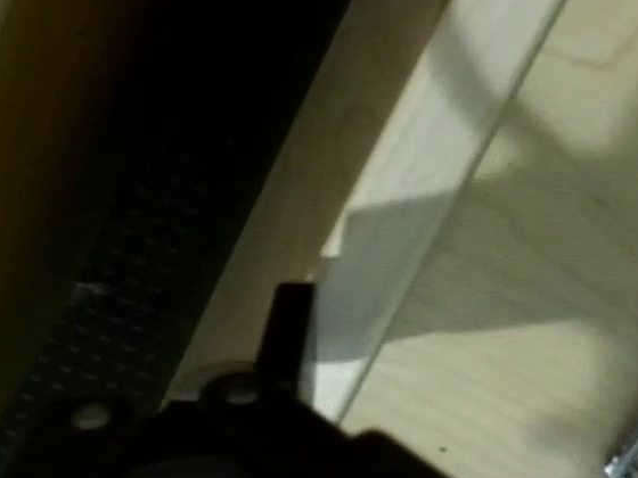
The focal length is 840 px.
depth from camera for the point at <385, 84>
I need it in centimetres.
17.0 cm
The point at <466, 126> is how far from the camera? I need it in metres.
0.154 m
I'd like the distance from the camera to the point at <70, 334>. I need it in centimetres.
96.9 cm
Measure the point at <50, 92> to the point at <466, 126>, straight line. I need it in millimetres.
165 mm
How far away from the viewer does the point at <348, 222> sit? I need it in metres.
0.159 m
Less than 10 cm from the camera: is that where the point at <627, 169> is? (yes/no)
No
